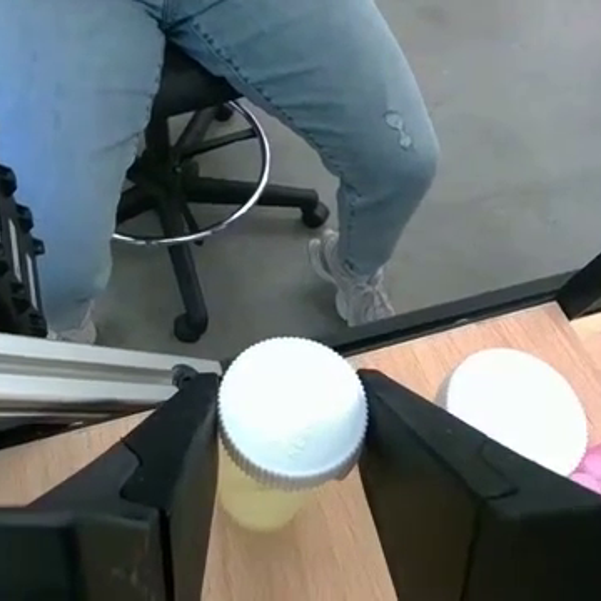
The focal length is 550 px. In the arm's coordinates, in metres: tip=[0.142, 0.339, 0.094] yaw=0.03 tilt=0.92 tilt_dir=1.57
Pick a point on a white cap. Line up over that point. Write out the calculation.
White cap: pixel (287, 423)
Where the gripper would land: (284, 397)
Gap right in the picture ~ -0.001 m
Gap up in the picture ~ -0.011 m
Picture right, in the arm's axes = (cos(yaw), sin(yaw)) = (cos(0.03), sin(0.03)) = (1.000, 0.030)
Picture up, in the arm's axes = (-sin(yaw), cos(yaw)) = (-0.030, 1.000)
Move = gap right * picture right + gap up * picture up = -0.001 * (1.000, 0.030) + (-0.011) * (-0.030, 1.000) = (-0.001, -0.011) m
Target = tip + move = (0.142, 0.339) + (-0.001, -0.011) = (0.141, 0.328) m
Length of the move = sqrt((-0.001)**2 + (-0.011)**2) = 0.011 m
Lined up before moving (within 0.02 m)? 0.011 < 0.02, so yes
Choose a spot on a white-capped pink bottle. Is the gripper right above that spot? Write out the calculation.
White-capped pink bottle: pixel (520, 409)
Where the gripper would land: (284, 397)
Gap right in the picture ~ 0.042 m
Gap up in the picture ~ -0.006 m
Picture right, in the arm's axes = (cos(yaw), sin(yaw)) = (cos(0.03), sin(0.03)) = (1.000, 0.030)
Picture up, in the arm's axes = (-sin(yaw), cos(yaw)) = (-0.030, 1.000)
Move = gap right * picture right + gap up * picture up = 0.042 * (1.000, 0.030) + (-0.006) * (-0.030, 1.000) = (0.042, -0.005) m
Target = tip + move = (0.142, 0.339) + (0.042, -0.005) = (0.184, 0.334) m
Length of the move = sqrt(0.042**2 + (-0.005)**2) = 0.042 m
Lined up (within 0.02 m)? 0.042 >= 0.02, so no
